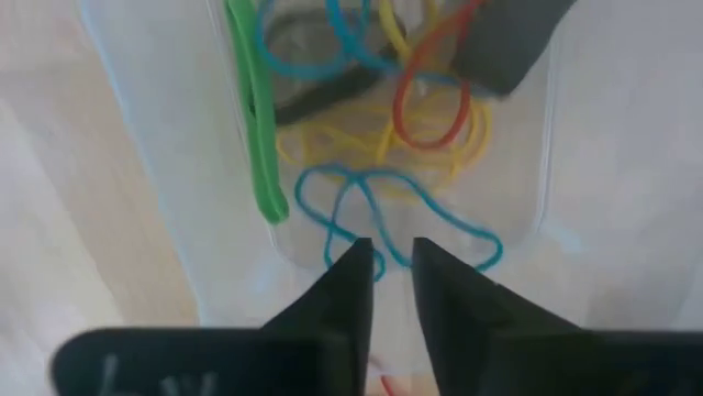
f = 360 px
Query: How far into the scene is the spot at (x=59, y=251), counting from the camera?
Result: Roughly 16 cm.
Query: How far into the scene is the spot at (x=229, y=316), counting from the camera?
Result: Roughly 18 cm.
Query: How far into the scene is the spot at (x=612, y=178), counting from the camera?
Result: Roughly 15 cm.
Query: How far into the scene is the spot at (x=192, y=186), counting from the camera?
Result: Roughly 15 cm.
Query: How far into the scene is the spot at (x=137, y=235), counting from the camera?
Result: Roughly 16 cm.
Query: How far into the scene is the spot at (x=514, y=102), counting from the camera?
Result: Roughly 13 cm.
